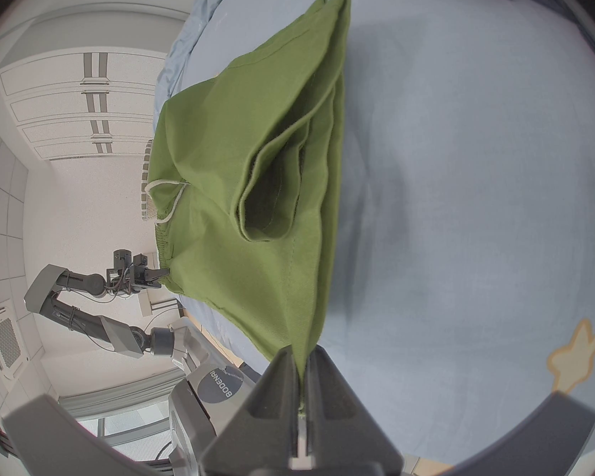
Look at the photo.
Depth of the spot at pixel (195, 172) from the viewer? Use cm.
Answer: 16.9 centimetres or so.
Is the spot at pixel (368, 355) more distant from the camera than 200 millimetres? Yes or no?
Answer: No.
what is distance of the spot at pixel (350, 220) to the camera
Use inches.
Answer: Close to 3.8 inches.
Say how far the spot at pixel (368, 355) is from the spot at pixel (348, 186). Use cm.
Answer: Close to 9.5 centimetres.
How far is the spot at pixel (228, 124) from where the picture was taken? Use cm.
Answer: Its depth is about 14.2 centimetres.
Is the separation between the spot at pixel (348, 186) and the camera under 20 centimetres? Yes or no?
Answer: Yes.
